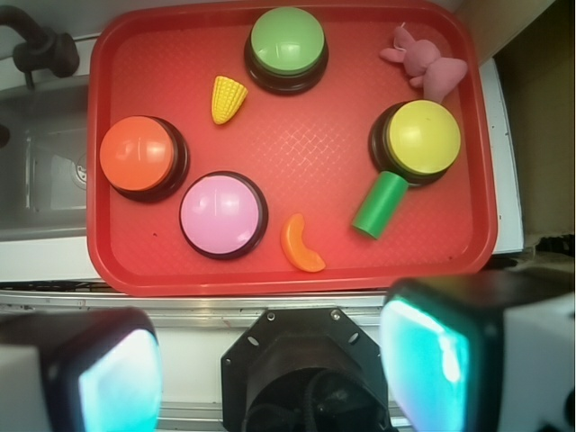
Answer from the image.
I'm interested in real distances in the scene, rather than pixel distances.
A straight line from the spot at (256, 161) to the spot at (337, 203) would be 9.3 cm long.
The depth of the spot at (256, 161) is 30.2 cm.
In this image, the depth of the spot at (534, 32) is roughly 28.3 cm.
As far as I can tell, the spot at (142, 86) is 30.6 cm from the camera.
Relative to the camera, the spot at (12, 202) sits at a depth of 30.0 cm.
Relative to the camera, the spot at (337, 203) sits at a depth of 30.1 cm.
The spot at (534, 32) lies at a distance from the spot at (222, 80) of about 34.4 cm.
